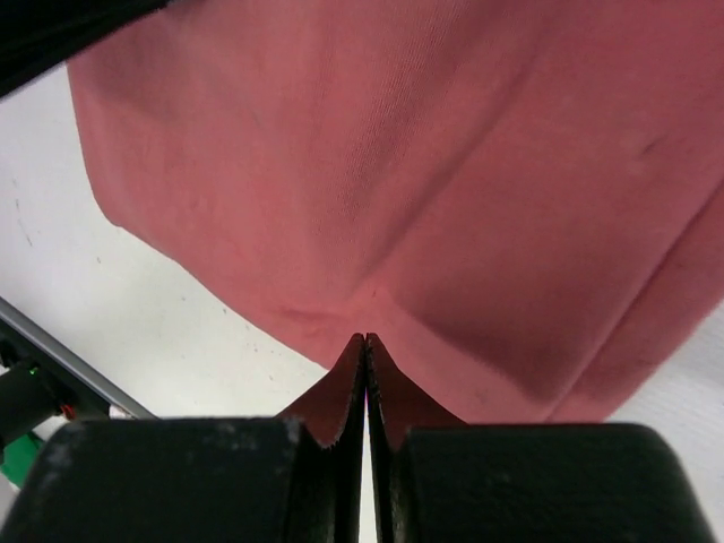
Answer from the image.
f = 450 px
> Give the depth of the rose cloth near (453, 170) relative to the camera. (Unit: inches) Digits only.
5.1
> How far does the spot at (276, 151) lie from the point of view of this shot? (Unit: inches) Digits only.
5.8
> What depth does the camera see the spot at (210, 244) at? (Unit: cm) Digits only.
19.2
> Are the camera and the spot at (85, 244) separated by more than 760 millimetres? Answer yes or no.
no
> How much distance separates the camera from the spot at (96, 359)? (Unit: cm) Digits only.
39.3
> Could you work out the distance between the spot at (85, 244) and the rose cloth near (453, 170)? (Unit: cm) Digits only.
29.0
